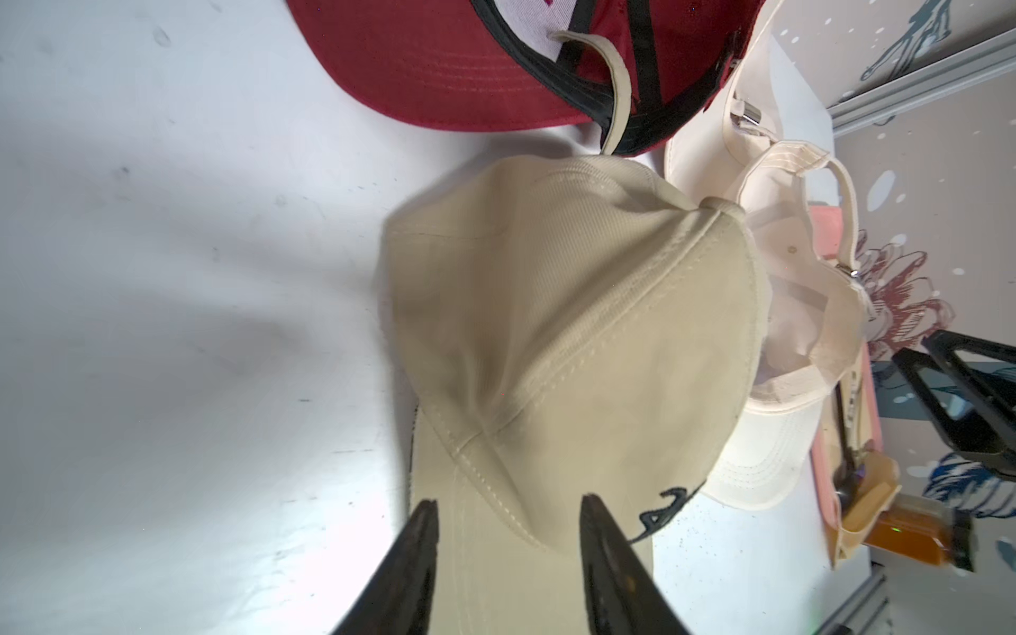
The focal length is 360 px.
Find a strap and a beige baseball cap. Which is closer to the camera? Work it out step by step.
Strap: at (598, 43), depth: about 20.7 cm
Beige baseball cap: at (580, 292), depth: about 12.4 cm
Depths: 12.4 < 20.7
Answer: beige baseball cap
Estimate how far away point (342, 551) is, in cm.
14.5
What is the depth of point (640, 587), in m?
0.07
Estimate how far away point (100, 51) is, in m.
0.12
